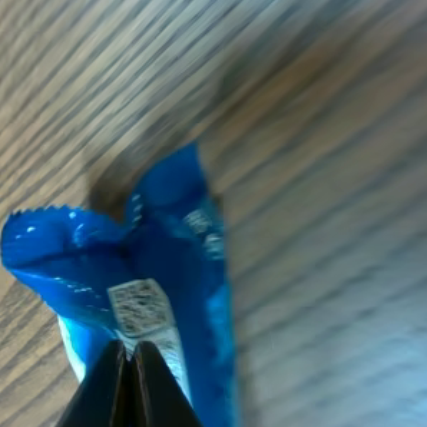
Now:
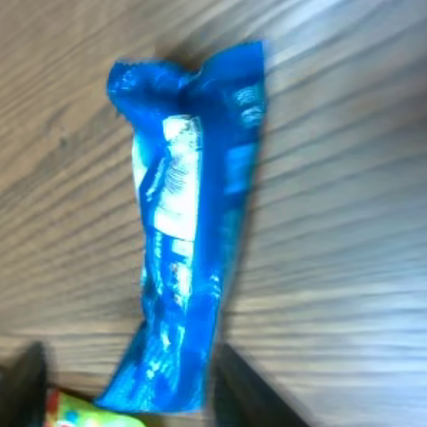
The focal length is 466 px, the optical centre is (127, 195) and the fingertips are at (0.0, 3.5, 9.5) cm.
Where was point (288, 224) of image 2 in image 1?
[299, 389]
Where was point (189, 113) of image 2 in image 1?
[142, 277]
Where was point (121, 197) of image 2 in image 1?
[67, 390]
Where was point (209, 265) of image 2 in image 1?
out of view
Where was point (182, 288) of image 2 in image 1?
out of view
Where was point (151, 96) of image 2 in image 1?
[76, 257]
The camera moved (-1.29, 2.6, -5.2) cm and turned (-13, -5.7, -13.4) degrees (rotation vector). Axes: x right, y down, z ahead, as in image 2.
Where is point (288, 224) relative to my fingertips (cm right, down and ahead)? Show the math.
Match in image 1: (299, 389)
Lens distortion: small
Without the rotation = (299, 389) rotated by (13, 5.7, 13.4) degrees = (302, 317)
Shift in y = 317 − 224 = 93 px
Pixels from centre = 317 − 195 = 122 px
Depth = (focal length × move down − pixels from centre × move ahead) / shift = (466 × 2.6 − 122 × (-5.2)) / 93 = (1211.6 − (-634.4)) / 93 = 1846 / 93 = 19.8 cm
Right of the camera = (x − centre x) × depth / focal length = (288 − 127) × 19.8 / 466 = 6.8 cm
Down from the camera = (y − centre y) × depth / focal length = (224 − 195) × 19.8 / 466 = 1.2 cm
From the fingertips = (right, down, depth) − fingertips = (6.8, 1.2, 19.8) − (0.0, 3.5, 9.5) = (6.8, -2.3, 10.3) cm
Between the fingers? no
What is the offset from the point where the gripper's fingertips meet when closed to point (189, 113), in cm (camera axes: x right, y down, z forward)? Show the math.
Match in image 1: (142, 277)
Lens distortion: small
Without the rotation = (142, 277) rotated by (13, 5.7, 13.4) degrees = (181, 178)
Shift in y = 178 − 113 = 65 px
Pixels from centre = 178 − 195 = -17 px
Depth = (focal length × move down − pixels from centre × move ahead) / shift = (466 × 2.6 − (-17) × (-5.2)) / 65 = (1211.6 − 88.4) / 65 = 1123.2 / 65 = 17.3 cm
Right of the camera = (x − centre x) × depth / focal length = (189 − 127) × 17.3 / 466 = 2.3 cm
Down from the camera = (y − centre y) × depth / focal length = (113 − 195) × 17.3 / 466 = -3.0 cm
From the fingertips = (right, down, depth) − fingertips = (2.3, -3.0, 17.3) − (0.0, 3.5, 9.5) = (2.3, -6.5, 7.8) cm
Between the fingers? no
